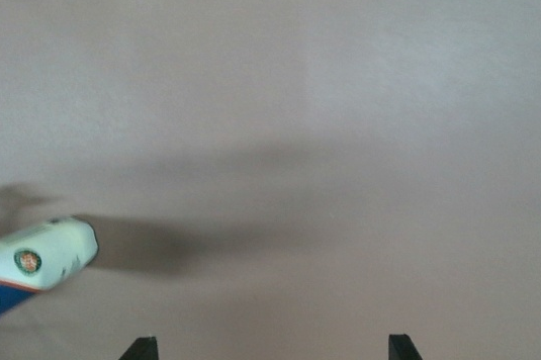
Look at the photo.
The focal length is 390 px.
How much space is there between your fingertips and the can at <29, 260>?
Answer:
That's about 36.2 cm.
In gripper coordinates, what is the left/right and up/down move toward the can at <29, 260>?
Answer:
Move 26.8 cm to the left and 3.1 cm down.
